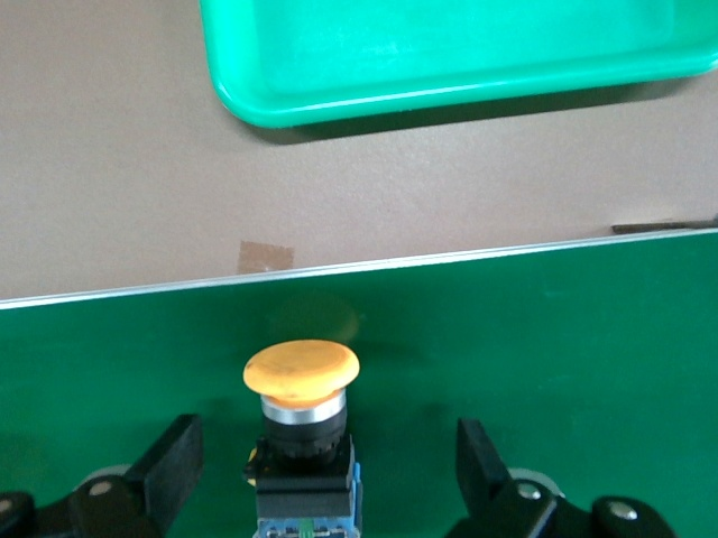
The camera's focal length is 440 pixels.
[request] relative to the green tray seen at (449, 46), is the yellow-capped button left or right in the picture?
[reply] left
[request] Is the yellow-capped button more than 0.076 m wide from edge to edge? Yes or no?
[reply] no
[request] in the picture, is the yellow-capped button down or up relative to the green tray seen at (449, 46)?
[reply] down
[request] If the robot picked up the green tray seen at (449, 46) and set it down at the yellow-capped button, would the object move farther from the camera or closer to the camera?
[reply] closer
